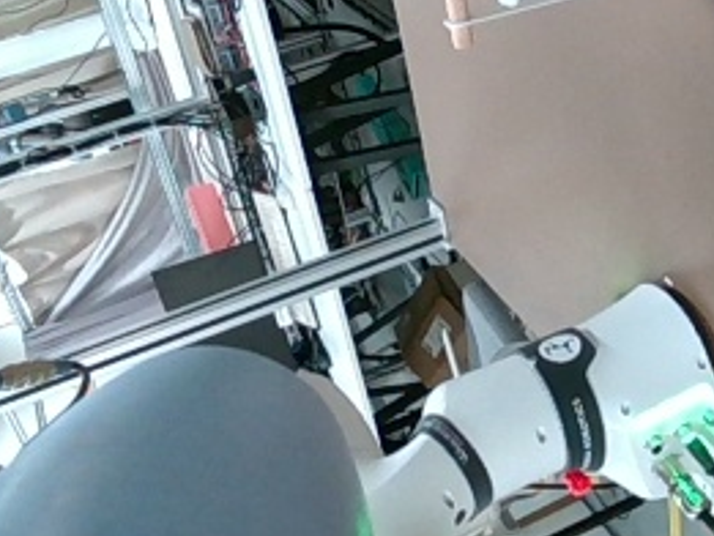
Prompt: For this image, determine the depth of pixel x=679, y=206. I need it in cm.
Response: around 89.0 centimeters

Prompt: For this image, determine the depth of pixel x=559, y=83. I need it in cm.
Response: around 104.6 centimeters

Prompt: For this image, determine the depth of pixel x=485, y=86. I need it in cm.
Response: around 124.9 centimeters

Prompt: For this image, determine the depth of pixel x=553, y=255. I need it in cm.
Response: around 122.5 centimeters

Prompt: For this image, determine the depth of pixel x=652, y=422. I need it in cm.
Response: around 90.7 centimeters

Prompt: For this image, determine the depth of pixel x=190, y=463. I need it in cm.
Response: around 15.5 centimeters

